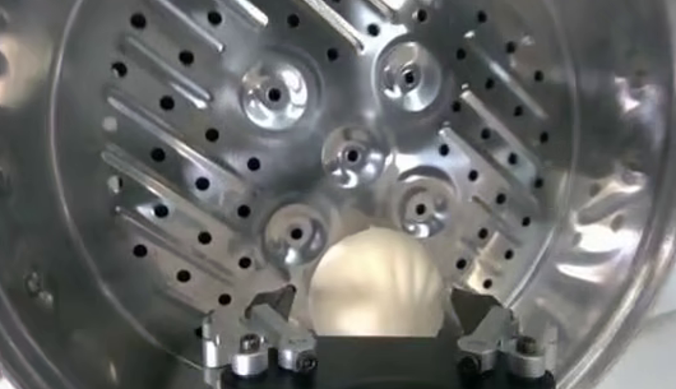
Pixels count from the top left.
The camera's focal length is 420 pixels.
From the viewpoint of this photo, point (123, 205) is 20.5 cm away.
The camera's distance to the bun at (375, 287) comes out to 22.5 cm.
Point (140, 109) is at a depth of 19.9 cm.
The perforated floor at (198, 128) and point (52, 77) differ in depth, and the closer of them is point (52, 77).
The estimated depth of point (128, 295) from the camera is 20.5 cm.
A string stretched from point (140, 109) to the bun at (375, 287) would measure 14.5 cm.
